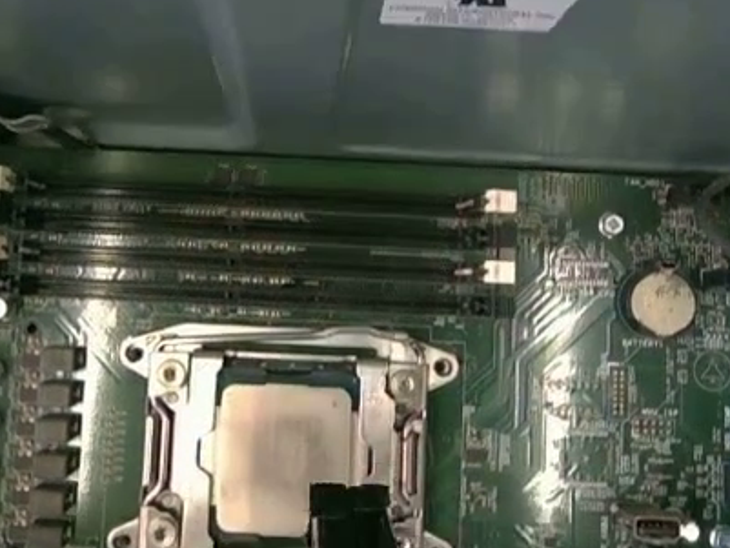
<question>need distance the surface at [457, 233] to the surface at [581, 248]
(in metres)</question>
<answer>0.040</answer>
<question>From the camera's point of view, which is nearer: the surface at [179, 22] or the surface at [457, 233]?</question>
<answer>surface at [179, 22]</answer>
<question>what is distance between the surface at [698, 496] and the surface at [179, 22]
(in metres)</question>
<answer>0.205</answer>
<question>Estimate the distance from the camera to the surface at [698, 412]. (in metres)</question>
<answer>0.233</answer>
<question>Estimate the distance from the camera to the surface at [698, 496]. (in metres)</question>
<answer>0.232</answer>
